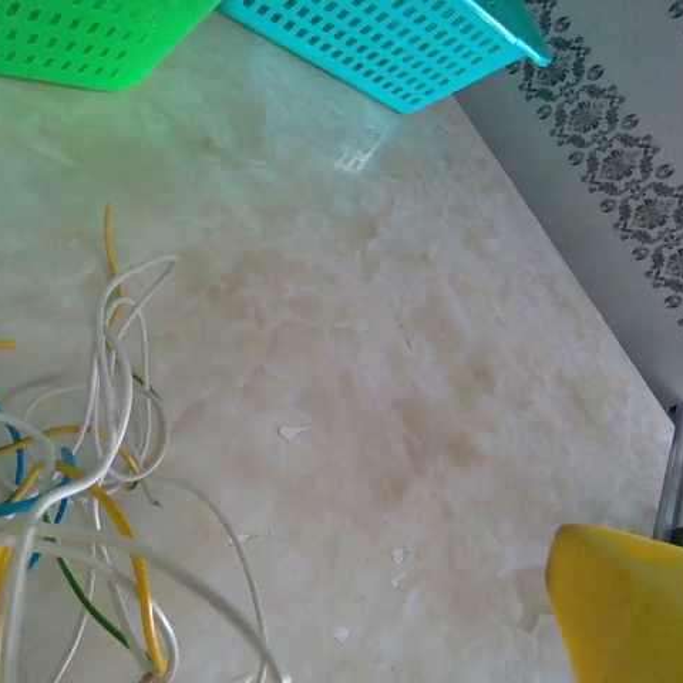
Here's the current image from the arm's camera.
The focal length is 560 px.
direction to move the teal basket at pixel [407, 53] to reach the green basket at pixel [84, 43], left or right: left
Pushing the green basket at pixel [84, 43] to the teal basket at pixel [407, 53] moves it, in depth from the camera, farther
